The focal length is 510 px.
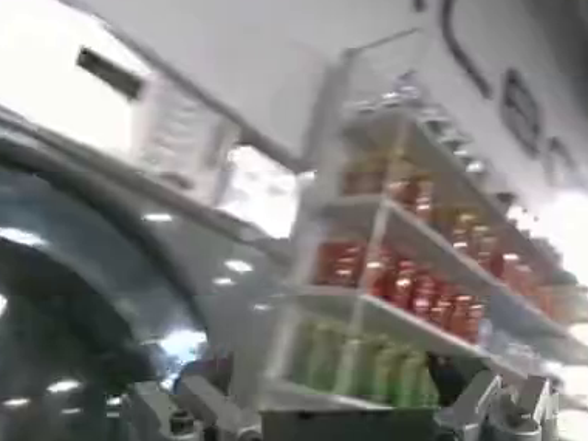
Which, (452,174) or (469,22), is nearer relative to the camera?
(452,174)

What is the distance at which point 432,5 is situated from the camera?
101.84 inches

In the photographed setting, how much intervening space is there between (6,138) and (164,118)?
145 mm

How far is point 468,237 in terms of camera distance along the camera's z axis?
2.091 m

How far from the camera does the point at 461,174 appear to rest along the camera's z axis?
1.998 metres

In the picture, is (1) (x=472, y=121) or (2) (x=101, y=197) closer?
(2) (x=101, y=197)

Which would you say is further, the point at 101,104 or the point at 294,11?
the point at 294,11

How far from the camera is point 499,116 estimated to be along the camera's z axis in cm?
308.9

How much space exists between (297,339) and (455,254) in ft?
2.221

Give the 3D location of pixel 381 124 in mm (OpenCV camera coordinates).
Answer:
(301, -327, 1765)

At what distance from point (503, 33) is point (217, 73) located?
2296 millimetres

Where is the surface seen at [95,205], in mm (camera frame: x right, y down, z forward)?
(-186, -14, 486)

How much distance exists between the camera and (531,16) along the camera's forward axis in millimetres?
3508

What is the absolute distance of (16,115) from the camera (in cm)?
45.0

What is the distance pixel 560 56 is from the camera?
3874 mm

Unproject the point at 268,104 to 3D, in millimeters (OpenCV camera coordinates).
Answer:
(-85, -393, 1773)

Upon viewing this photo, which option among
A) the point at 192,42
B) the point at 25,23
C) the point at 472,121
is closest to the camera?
the point at 25,23

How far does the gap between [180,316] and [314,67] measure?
157.5 cm

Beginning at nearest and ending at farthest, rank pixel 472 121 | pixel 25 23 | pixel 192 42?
pixel 25 23, pixel 192 42, pixel 472 121

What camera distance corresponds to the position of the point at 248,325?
0.599m

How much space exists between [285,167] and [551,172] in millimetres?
3554

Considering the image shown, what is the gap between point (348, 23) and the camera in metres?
2.110

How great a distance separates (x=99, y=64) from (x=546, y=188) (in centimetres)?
369.4
